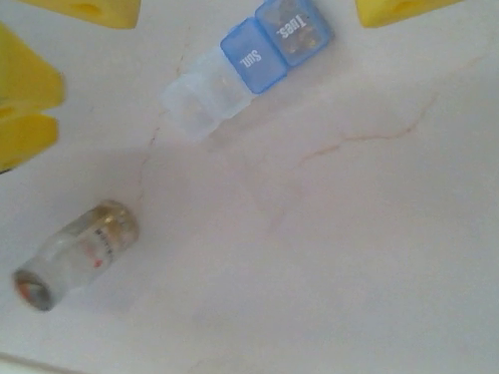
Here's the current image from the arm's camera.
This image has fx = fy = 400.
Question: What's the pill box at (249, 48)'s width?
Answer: Best guess: 2.7 centimetres.

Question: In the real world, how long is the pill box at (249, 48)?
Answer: I make the pill box at (249, 48) about 4.0 centimetres.

